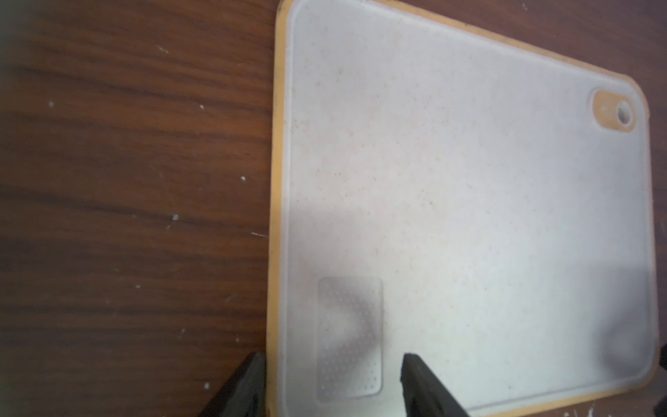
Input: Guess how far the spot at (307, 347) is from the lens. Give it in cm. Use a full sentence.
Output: The spot at (307, 347) sits 9.8 cm from the camera.
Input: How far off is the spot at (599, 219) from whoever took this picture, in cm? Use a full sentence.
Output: The camera is separated from the spot at (599, 219) by 14.9 cm.
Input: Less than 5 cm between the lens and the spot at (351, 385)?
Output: No
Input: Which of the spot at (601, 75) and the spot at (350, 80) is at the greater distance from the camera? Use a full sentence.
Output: As for the spot at (601, 75) and the spot at (350, 80), the farther away is the spot at (601, 75).
